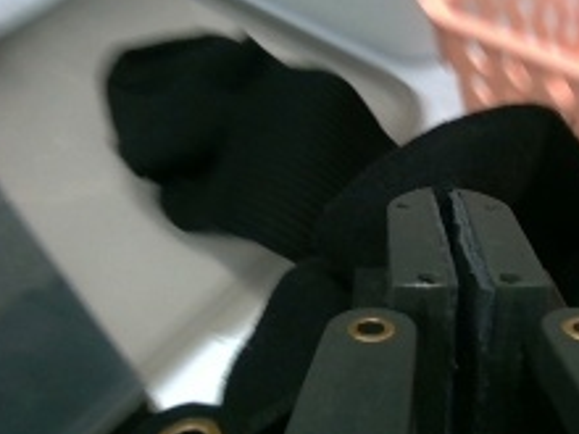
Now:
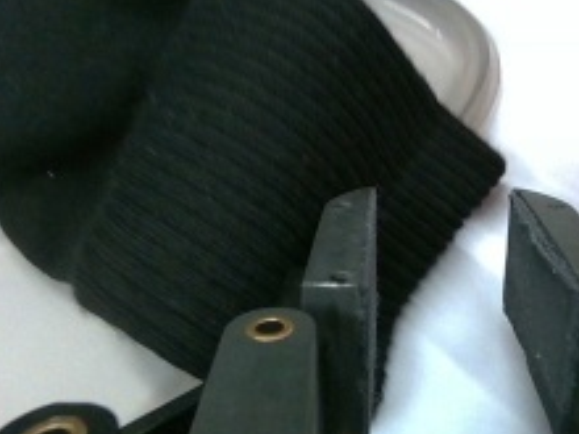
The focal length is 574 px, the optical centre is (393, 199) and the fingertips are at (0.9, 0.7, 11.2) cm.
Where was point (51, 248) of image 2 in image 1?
[190, 224]
